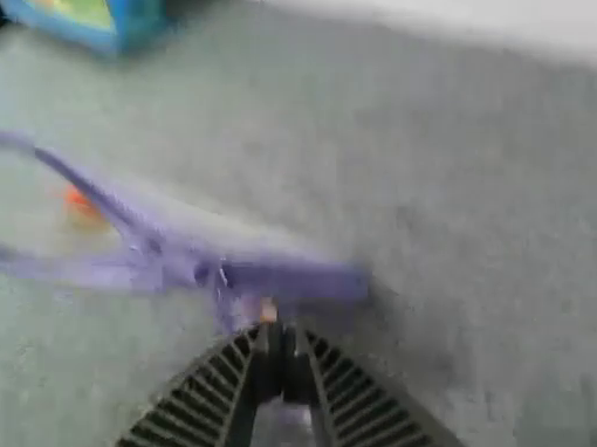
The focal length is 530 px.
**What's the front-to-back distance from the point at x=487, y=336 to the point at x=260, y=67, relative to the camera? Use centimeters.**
17.3

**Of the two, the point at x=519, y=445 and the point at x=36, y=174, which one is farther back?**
point at x=36, y=174

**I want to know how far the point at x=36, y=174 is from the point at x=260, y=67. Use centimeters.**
20.9

